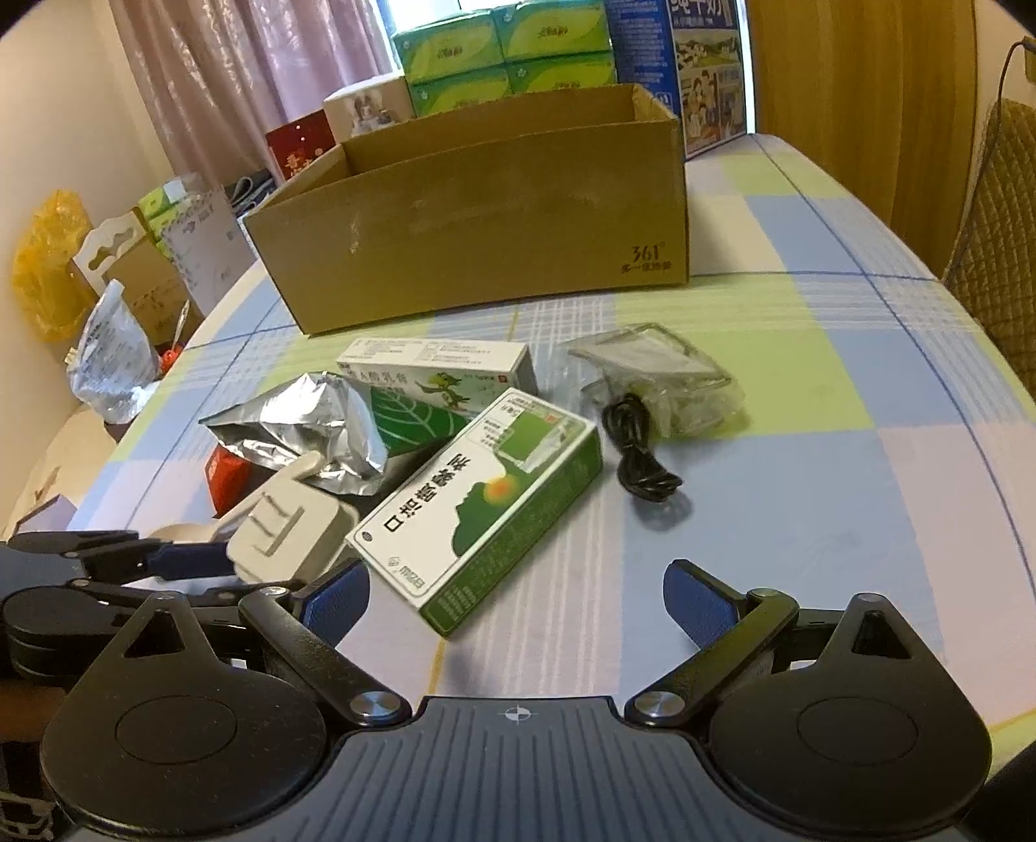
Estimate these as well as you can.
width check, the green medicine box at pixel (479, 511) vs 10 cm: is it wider no
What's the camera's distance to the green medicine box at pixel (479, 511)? roughly 19.8 cm
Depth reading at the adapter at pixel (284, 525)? roughly 21.5 cm
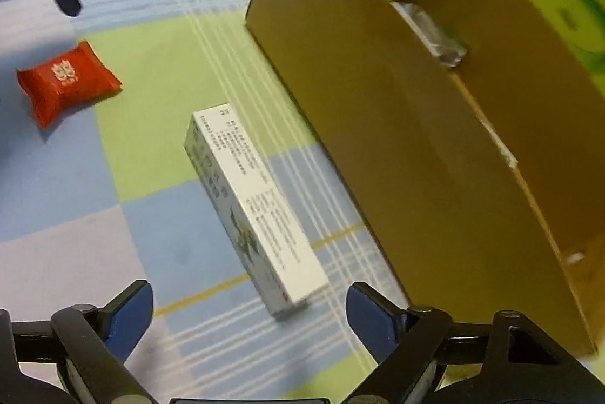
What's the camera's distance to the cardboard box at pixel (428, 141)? roughly 19.5 cm
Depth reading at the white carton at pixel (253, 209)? roughly 20.7 cm
